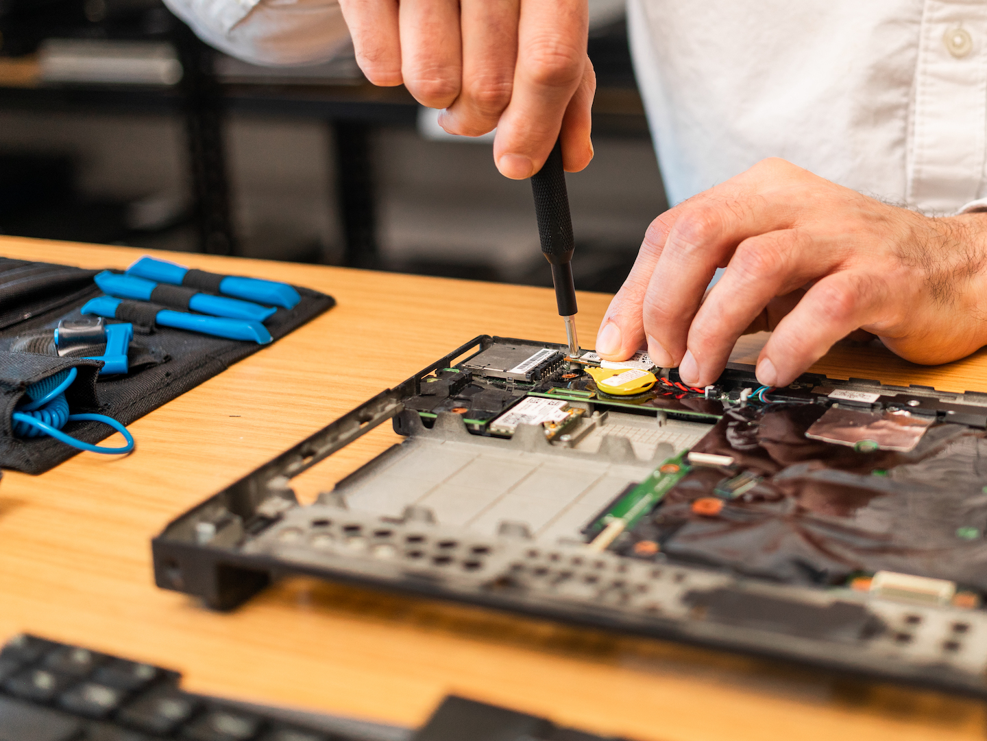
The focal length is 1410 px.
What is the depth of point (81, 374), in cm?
49.2
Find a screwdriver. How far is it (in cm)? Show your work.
Position in the image: (557, 239)
Edges: (554, 142), (574, 357)
Size in pixels = sqrt((574 - 554)^2 + (357 - 142)^2) = 216 px
True size: about 8.1 cm
Depth = focal length * true size / size in pixels = 1410 * 8.1 / 216 = 52.9 cm
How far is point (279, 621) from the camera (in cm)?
38.3
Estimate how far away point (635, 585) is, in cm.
36.3
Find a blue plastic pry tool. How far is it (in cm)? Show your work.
Position in the image: (190, 321)
Edges: (83, 306), (269, 335)
Size in pixels = sqrt((269 - 83)^2 + (335 - 306)^2) = 188 px
True size: about 7.7 cm
Depth = focal length * true size / size in pixels = 1410 * 7.7 / 188 = 57.8 cm
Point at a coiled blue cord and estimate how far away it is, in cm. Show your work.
Position in the image: (58, 415)
Edges: (21, 404), (132, 444)
Size in pixels = sqrt((132 - 21)^2 + (444 - 404)^2) = 118 px
True size: about 4.1 cm
Depth = focal length * true size / size in pixels = 1410 * 4.1 / 118 = 49.0 cm
